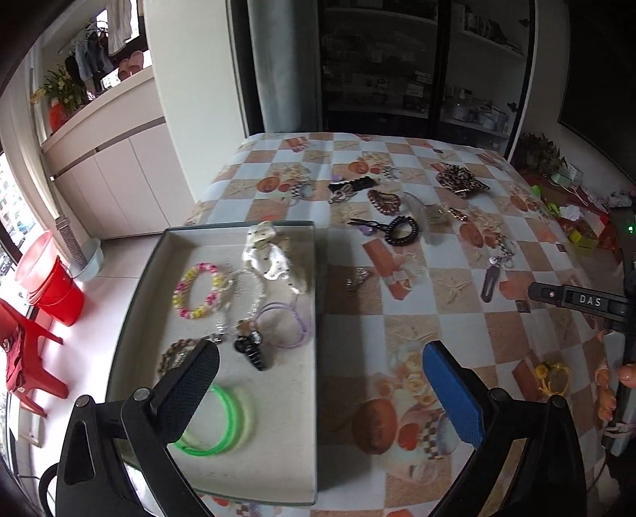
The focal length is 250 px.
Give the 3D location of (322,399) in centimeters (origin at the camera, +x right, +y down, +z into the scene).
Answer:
(0.2, 11.5, 19.9)

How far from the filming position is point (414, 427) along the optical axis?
17.6 cm

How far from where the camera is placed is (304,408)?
19.1 cm

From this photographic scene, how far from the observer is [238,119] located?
1.852ft

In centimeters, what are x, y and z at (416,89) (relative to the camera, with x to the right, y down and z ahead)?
(39.6, -75.6, 75.2)

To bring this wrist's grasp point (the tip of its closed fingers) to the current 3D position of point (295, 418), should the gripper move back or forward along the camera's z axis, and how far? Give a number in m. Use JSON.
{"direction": "forward", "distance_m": 0.055}

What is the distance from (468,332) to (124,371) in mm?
376

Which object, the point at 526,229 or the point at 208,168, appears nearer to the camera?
the point at 526,229

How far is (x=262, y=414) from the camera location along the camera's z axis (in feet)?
0.610

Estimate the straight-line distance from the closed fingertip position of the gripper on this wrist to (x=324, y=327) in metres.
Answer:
0.116

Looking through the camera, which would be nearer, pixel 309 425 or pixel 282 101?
pixel 309 425

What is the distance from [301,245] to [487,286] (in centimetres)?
24.1

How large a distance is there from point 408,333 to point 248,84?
0.686 m

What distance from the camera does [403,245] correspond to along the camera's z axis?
0.310m

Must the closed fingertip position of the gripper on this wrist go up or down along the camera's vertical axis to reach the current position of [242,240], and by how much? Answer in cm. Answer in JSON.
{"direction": "up", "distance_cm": 7.5}

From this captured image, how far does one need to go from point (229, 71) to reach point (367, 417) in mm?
752

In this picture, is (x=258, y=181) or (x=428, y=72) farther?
(x=428, y=72)

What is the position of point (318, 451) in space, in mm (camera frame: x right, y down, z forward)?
(-2, 154, 169)

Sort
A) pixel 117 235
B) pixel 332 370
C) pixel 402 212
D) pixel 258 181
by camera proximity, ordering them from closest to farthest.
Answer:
pixel 332 370 < pixel 402 212 < pixel 258 181 < pixel 117 235

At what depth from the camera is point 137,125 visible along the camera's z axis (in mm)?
623

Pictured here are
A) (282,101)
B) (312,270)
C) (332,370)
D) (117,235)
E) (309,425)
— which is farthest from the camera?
(117,235)

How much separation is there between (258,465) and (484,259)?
0.365 meters

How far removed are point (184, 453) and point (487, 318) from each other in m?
0.351

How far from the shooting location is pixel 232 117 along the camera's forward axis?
0.559m

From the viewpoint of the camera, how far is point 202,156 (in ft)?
2.145

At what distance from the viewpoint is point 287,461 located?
0.527ft

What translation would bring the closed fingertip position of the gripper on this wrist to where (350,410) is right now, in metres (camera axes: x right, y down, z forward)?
(0.027, 0.088, 0.061)
